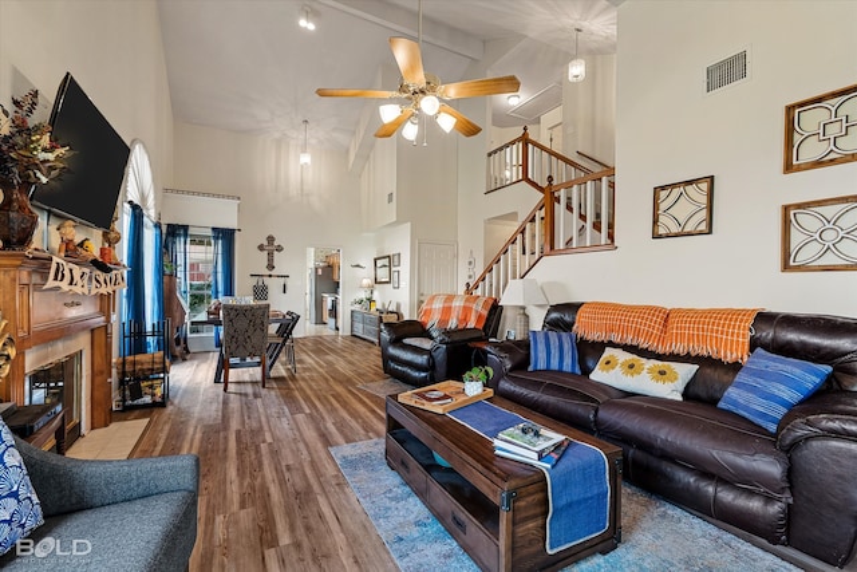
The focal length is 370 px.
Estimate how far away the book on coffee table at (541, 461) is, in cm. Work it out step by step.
Opposite edges: (493, 450), (568, 447)
Physical size ≈ 31.6 cm
Size in the image = √((568 − 493)² + (450 − 447)²) = 75 px
Distance = focal length × physical size ÷ size in the image = 370 × 31.6 ÷ 75 = 155.9 cm
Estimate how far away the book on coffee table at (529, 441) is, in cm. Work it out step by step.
Opposite edges: (493, 443), (566, 438)
Physical size ≈ 31.9 cm
Size in the image = √((566 − 493)² + (443 − 438)²) = 73 px
Distance = focal length × physical size ÷ size in the image = 370 × 31.9 ÷ 73 = 161.7 cm
